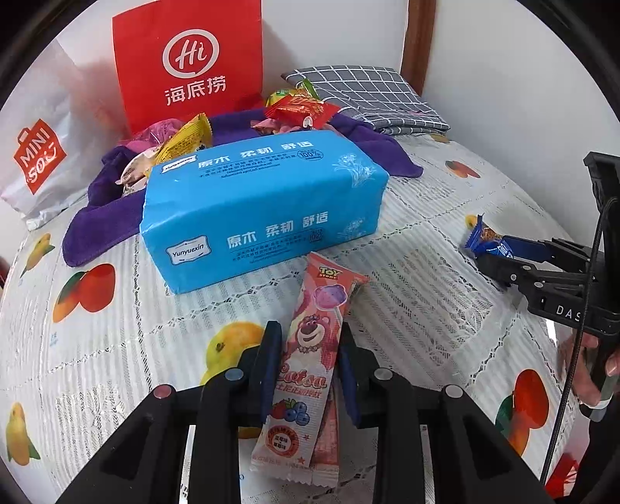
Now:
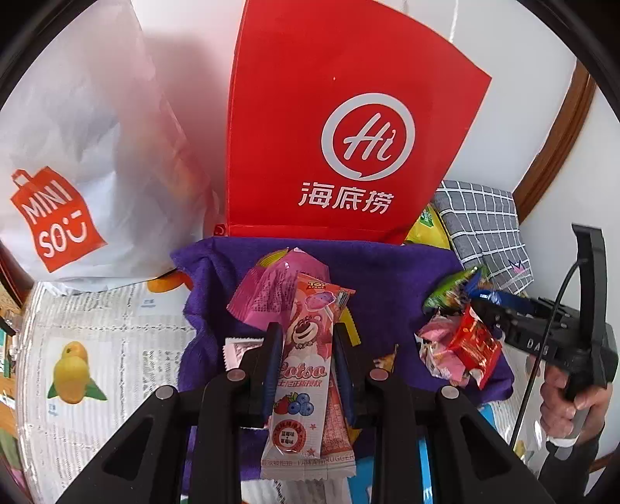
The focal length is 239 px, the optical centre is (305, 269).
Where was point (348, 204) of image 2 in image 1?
[197, 93]
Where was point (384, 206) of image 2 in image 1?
[222, 84]
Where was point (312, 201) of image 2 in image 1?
[174, 99]
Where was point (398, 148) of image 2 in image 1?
[209, 49]
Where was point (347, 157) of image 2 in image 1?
[181, 67]
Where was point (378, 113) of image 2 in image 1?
[187, 40]
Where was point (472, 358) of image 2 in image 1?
[292, 111]
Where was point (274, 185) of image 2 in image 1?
[149, 99]
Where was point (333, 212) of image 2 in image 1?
[191, 101]
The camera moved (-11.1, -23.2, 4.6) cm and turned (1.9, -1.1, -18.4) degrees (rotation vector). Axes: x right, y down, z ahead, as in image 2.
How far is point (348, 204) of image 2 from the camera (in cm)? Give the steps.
Same point in image 1: (197, 93)
Lens distortion: too large to triangulate
Depth by eye ≈ 22.6 cm
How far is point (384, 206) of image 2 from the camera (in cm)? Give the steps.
Same point in image 1: (222, 84)
Lens distortion: too large to triangulate
Depth by eye ≈ 23.4 cm
